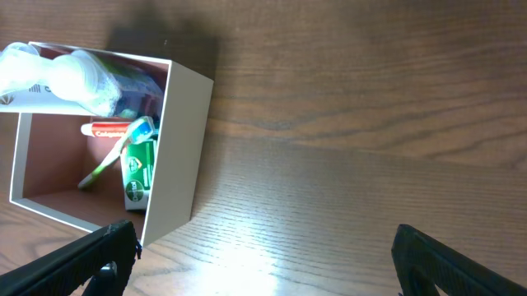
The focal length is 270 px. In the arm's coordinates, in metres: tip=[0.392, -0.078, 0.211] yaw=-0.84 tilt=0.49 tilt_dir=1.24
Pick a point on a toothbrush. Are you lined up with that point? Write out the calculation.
Toothbrush: at (140, 131)
Going straight down, the gripper lands at: (309, 176)
Offset right in the image: about -0.192 m
Offset up in the image: about 0.051 m
Image right, in the arm's axes = (cos(yaw), sin(yaw)) = (cos(-0.84), sin(-0.84)) = (0.667, -0.745)
Image up, in the arm's axes = (-sin(yaw), cos(yaw)) = (0.745, 0.667)
Move = offset right * image right + offset up * image up = -0.192 * (0.667, -0.745) + 0.051 * (0.745, 0.667) = (-0.090, 0.177) m
Target = tip + move = (0.392, -0.078) + (-0.090, 0.177) = (0.302, 0.099) m
Length of the move = sqrt((-0.090)^2 + 0.177^2) = 0.199 m
Lined up (within 0.02 m)? 0.199 >= 0.02, so no
